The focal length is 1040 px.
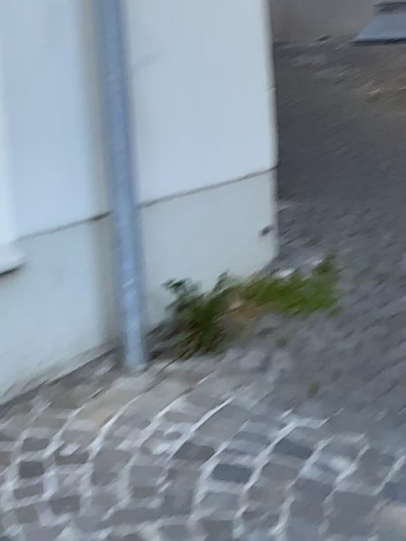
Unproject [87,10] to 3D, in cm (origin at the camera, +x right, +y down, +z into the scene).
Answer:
(-33, -74, 291)

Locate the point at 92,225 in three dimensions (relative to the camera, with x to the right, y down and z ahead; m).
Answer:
(-0.33, -0.13, 3.07)

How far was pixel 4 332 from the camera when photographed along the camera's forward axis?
283 cm

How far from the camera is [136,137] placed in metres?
3.13

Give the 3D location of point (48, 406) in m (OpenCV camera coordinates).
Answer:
(-0.43, 0.37, 2.91)

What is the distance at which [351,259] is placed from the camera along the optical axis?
3.86 meters

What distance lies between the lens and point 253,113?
3.51 metres

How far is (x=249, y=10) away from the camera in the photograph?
11.4 ft

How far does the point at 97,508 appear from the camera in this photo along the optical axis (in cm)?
236

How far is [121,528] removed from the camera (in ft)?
7.47

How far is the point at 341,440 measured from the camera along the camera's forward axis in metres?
2.66

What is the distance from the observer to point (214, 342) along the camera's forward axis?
325cm
